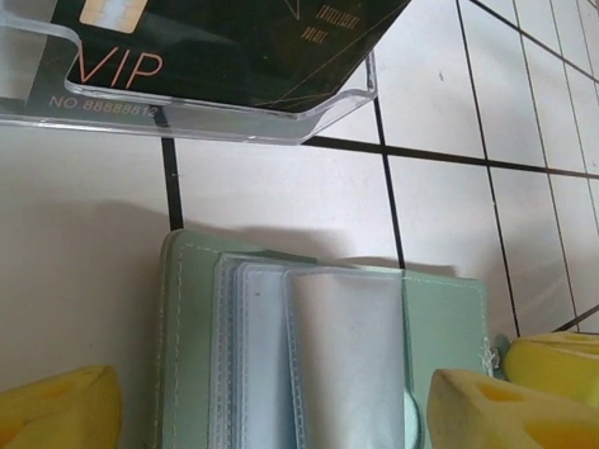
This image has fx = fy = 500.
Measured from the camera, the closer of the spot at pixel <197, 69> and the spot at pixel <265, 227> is the spot at pixel <197, 69>.
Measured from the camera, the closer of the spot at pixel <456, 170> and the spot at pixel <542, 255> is the spot at pixel <456, 170>.
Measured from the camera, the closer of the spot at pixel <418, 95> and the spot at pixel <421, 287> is the spot at pixel <421, 287>.
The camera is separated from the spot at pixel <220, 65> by 4.5 inches.
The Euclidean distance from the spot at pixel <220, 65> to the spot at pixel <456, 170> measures 6.3 inches.
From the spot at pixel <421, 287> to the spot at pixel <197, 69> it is 4.5 inches.
